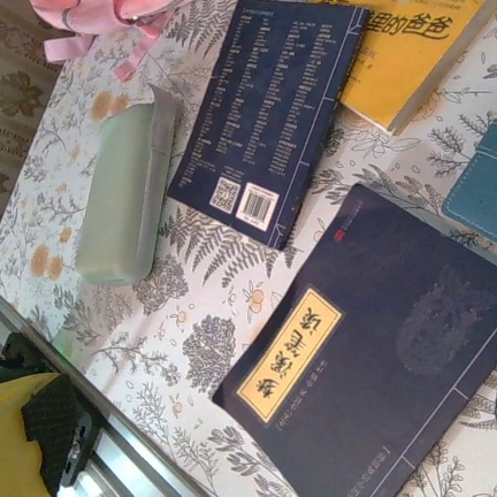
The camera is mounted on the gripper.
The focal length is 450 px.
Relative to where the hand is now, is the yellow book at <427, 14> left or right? right
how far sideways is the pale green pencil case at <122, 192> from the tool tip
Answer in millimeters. 139 mm left
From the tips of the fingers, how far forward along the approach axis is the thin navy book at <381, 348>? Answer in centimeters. 14.2 cm
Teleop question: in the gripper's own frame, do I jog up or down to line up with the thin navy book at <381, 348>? down
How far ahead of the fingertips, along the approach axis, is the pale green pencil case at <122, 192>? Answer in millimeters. 302 mm
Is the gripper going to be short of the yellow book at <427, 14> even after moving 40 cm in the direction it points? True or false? false
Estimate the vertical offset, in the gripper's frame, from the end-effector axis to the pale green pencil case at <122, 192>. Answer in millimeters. 74 mm down
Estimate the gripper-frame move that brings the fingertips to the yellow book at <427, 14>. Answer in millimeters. 100 mm right, 71 mm up, 261 mm forward
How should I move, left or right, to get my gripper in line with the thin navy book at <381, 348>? right
